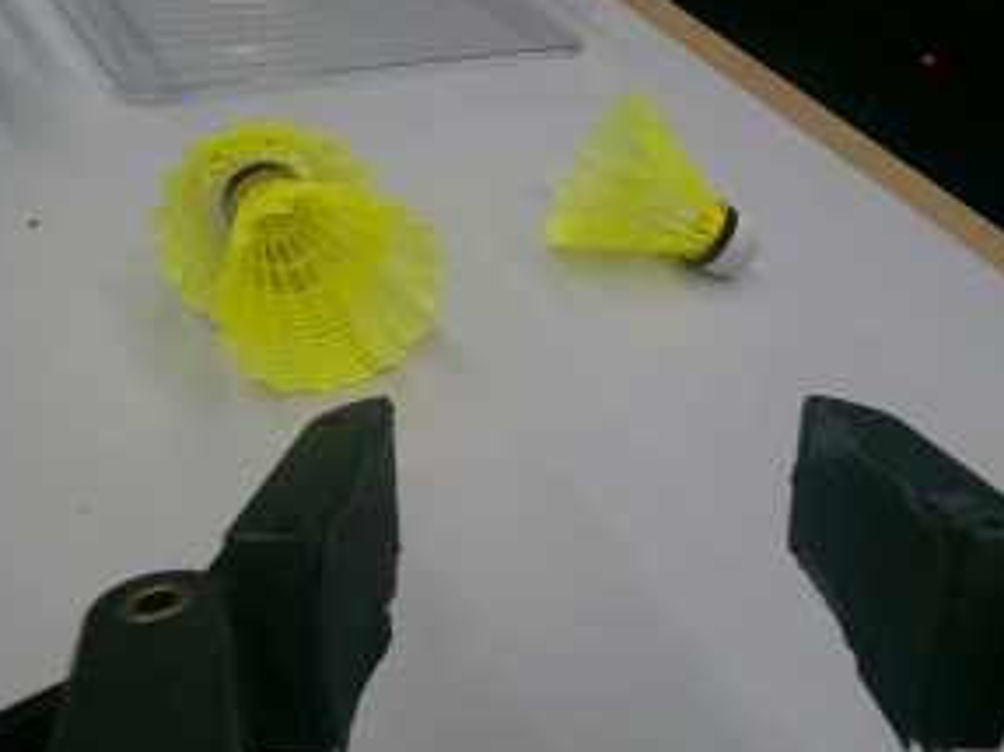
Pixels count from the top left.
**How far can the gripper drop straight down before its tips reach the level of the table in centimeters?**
9.0

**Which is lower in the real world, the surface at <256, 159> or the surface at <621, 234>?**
surface at <621, 234>

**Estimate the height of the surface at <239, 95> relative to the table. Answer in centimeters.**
0.0

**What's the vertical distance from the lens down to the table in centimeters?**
17.4

